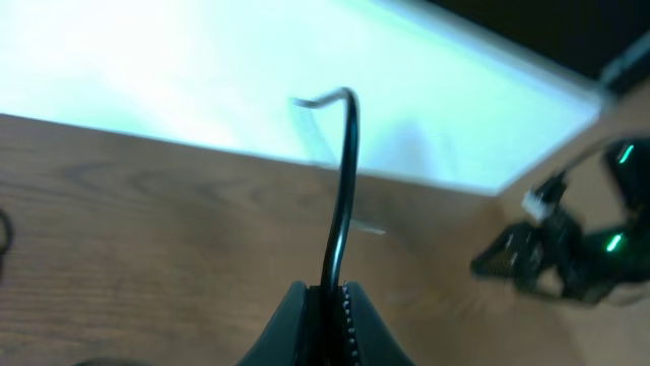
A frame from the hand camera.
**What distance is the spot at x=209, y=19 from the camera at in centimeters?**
The distance between the lens and the spot at x=209, y=19 is 46.2 centimeters.

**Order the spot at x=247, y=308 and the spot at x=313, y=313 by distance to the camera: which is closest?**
Of the spot at x=247, y=308 and the spot at x=313, y=313, the one in front from the camera's view is the spot at x=313, y=313.

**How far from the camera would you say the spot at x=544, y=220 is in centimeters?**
Looking through the camera, the spot at x=544, y=220 is about 36.8 centimeters away.

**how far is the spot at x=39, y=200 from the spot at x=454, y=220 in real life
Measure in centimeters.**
The estimated distance from the spot at x=39, y=200 to the spot at x=454, y=220 is 86.5 centimeters.

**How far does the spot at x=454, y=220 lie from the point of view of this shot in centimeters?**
As far as I can tell, the spot at x=454, y=220 is 88.5 centimeters from the camera.

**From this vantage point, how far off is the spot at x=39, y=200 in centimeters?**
The spot at x=39, y=200 has a depth from the camera of 46.6 centimeters.

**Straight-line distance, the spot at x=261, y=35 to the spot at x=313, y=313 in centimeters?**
In the real scene, the spot at x=261, y=35 and the spot at x=313, y=313 are separated by 49.3 centimeters, point to point.

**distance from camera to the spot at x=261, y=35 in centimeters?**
The scene depth at the spot at x=261, y=35 is 49.3 centimeters.

